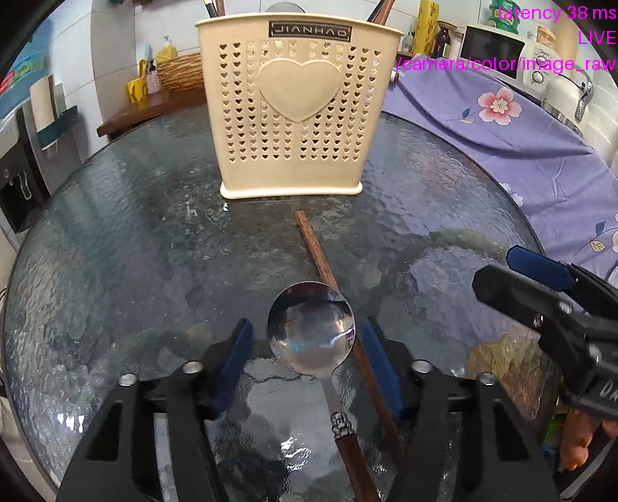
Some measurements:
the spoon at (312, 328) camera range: 11.4 cm.
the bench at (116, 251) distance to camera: 15.8 cm.
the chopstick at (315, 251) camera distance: 16.1 cm.
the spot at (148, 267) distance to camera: 15.1 cm.
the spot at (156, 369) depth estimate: 10.9 cm.
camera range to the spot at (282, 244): 17.4 cm.
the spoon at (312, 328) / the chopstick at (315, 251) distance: 6.2 cm.
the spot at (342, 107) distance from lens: 14.7 cm.
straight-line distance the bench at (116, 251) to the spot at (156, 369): 11.7 cm.
